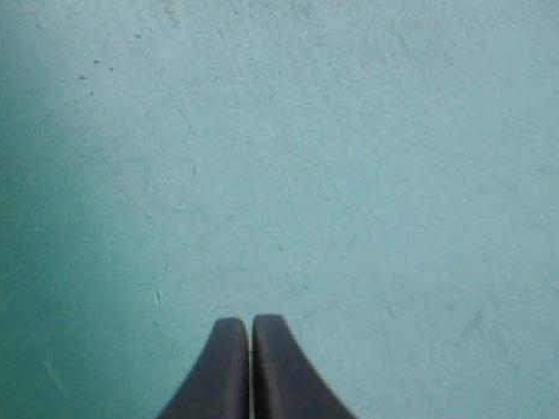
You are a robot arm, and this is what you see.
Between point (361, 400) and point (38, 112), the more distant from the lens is point (38, 112).
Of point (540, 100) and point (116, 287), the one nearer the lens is point (116, 287).
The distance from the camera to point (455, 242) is 306 mm.
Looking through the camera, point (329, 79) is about 349 mm away.
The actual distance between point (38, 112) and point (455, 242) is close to 231 mm.
